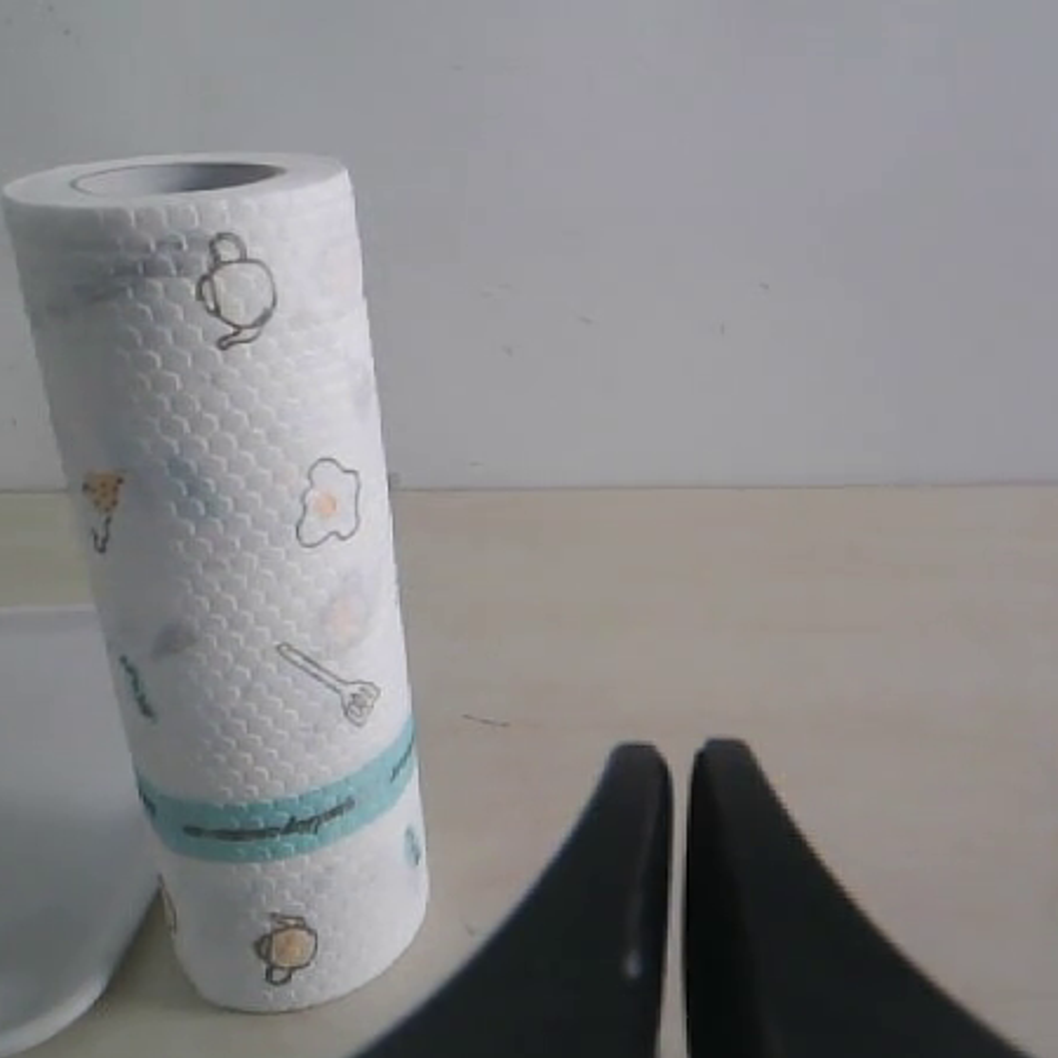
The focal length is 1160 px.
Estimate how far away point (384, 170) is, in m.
0.64
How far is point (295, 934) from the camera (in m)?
0.36
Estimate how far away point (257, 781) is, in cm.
33.0
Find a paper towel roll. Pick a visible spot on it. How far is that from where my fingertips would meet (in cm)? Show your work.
Where the fingertips would meet: at (685, 822), depth ≈ 12.0 cm
Paper towel roll: at (193, 283), depth ≈ 27.2 cm
Forward = object depth - fingertip depth = 27.2 - 12.0 = 15.2 cm
Right of the fingertips ≈ -11.5 cm
Down from the fingertips ≈ -8.6 cm
Distance = √(forward² + right² + down²) = √(15.2² + (-11.5)² + (-8.6)²) = 20.9 cm
